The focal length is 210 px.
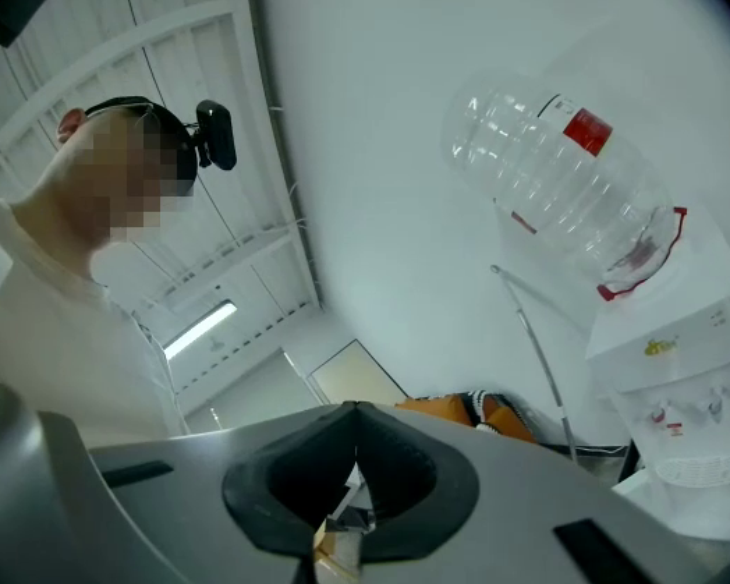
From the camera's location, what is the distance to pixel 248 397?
3.05 m

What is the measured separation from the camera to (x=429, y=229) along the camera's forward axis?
85.5cm

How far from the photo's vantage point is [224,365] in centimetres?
308.0

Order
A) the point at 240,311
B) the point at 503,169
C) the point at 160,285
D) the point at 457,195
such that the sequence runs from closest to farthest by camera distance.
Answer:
the point at 503,169, the point at 457,195, the point at 160,285, the point at 240,311

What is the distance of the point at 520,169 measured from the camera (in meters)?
0.29

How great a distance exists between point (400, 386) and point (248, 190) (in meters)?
2.92

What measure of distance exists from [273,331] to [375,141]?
11.136 feet

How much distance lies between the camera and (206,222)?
5.015 ft

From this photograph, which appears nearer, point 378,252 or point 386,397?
point 378,252

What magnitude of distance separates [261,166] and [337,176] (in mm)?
896

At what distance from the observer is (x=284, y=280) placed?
9.242 feet

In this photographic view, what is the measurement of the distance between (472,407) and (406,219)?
1.05m

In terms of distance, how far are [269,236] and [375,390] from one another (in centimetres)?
241.9

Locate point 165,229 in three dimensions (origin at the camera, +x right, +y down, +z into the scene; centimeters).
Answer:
(-161.8, -53.2, 127.2)

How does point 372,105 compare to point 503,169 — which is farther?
point 372,105

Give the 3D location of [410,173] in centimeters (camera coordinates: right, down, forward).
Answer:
(18.0, -46.5, 76.1)

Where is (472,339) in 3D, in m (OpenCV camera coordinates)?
(0.552, 0.238, 0.994)

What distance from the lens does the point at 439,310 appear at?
1.11 meters

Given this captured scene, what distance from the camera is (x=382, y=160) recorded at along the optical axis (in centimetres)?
83.3

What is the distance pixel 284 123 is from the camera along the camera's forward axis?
1235mm

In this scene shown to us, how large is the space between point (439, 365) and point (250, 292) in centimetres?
233.2

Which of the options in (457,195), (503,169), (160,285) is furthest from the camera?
(160,285)

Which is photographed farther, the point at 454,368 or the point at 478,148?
the point at 454,368
